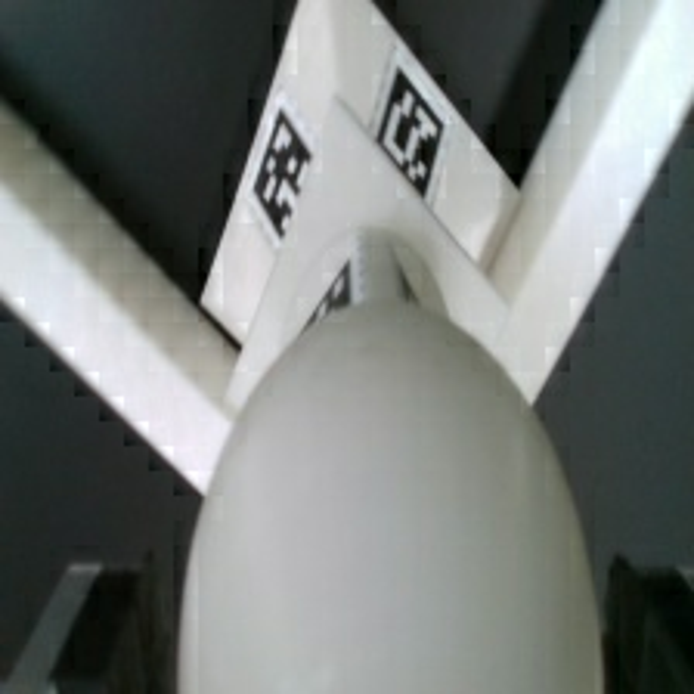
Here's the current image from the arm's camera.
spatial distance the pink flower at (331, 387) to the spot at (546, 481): No pink flower visible.
